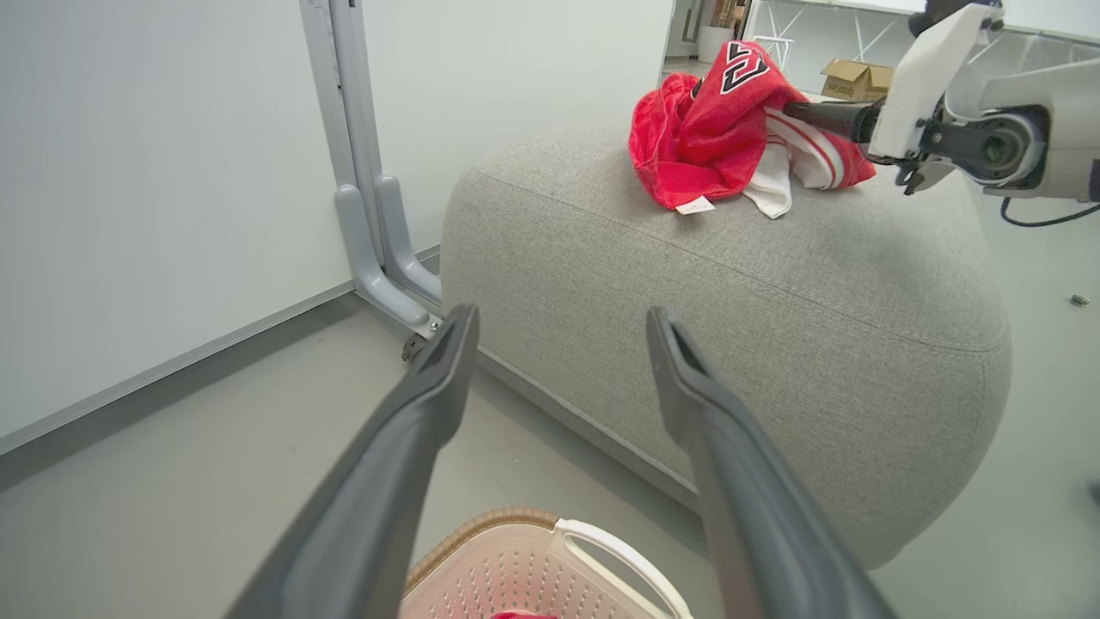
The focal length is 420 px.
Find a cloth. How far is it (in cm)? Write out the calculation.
Location: (719, 147)
Edges: (702, 78), (779, 214)
Apparent size = sqrt((779 - 702)**2 + (214 - 78)**2) = 156 px
Physical size ~ 13.8 cm
Distance = focal length * physical size / apparent size = 420 * 13.8 / 156 = 37.2 cm
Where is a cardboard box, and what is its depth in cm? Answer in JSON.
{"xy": [857, 80], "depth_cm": 259.3}
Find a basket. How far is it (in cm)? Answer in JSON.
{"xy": [510, 566], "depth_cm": 34.9}
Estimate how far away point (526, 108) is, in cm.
87.0
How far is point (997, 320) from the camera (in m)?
0.295
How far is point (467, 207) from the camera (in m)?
0.471
